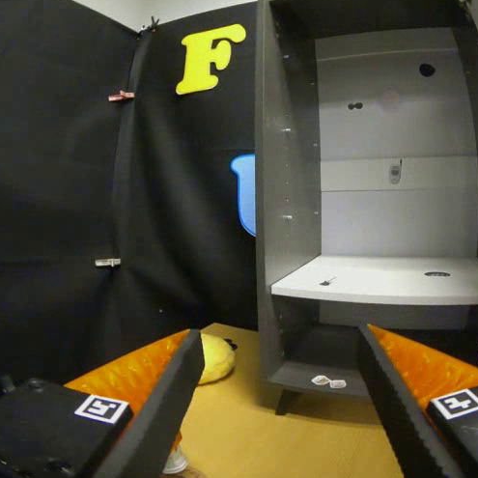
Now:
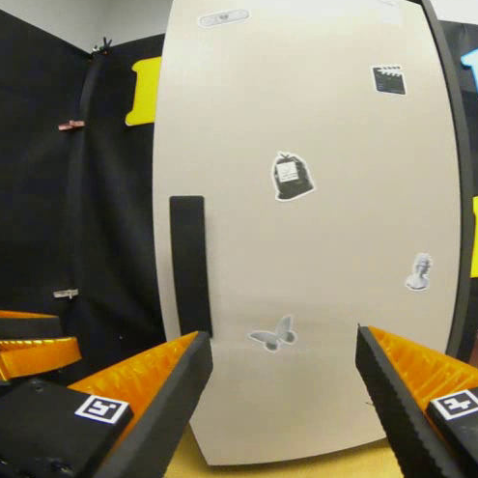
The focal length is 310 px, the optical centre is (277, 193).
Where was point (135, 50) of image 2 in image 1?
[183, 27]
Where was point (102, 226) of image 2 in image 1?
[150, 193]
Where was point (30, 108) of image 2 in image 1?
[79, 79]
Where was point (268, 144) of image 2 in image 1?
moved
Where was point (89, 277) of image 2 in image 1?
[133, 244]
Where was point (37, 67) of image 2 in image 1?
[85, 42]
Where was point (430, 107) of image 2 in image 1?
moved
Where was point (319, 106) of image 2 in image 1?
moved
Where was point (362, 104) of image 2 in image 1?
moved
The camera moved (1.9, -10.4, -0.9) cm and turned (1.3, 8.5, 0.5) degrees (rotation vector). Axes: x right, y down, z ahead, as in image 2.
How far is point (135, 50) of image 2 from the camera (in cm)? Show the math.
Match in image 1: (183, 27)
Lens distortion: too large to triangulate
Depth ≈ 102.2 cm
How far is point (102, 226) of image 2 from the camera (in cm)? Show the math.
Match in image 1: (150, 193)
Lens distortion: too large to triangulate
Depth ≈ 96.6 cm
